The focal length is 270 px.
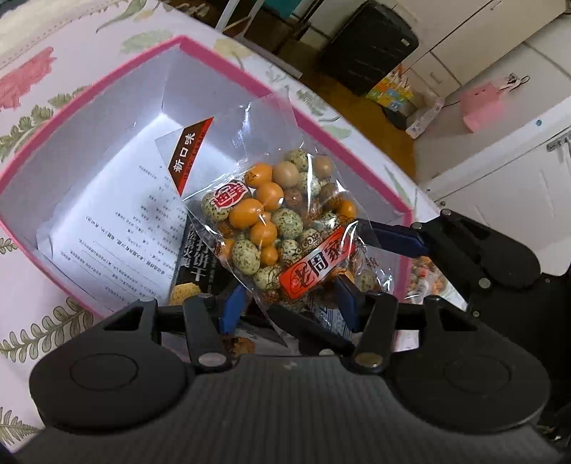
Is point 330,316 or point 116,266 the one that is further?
point 116,266

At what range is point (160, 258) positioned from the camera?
20.5 centimetres

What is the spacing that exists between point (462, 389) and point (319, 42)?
66.71 inches

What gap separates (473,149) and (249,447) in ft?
4.81

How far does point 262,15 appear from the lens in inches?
39.02

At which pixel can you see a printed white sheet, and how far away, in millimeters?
(117, 221), 195 millimeters

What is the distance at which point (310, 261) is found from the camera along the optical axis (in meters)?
0.15

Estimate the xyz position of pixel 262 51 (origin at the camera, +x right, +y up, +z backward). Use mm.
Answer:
(-114, 750, -1012)

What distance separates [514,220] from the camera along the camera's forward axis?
1.18 metres

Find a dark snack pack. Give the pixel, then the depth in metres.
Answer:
[196, 264], 0.209 metres

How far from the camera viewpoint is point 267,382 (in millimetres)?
53

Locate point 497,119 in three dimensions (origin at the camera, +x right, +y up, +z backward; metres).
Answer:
(1.072, 0.512, -0.973)

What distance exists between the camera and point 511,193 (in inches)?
42.44

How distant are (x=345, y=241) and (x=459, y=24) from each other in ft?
5.50

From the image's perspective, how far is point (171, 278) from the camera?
8.06 inches

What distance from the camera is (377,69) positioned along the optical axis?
48.27 inches

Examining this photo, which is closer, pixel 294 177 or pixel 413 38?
pixel 294 177

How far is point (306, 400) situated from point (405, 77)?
5.871 feet

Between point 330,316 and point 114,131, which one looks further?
point 114,131

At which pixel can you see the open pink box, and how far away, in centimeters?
[221, 63], 18.9 centimeters
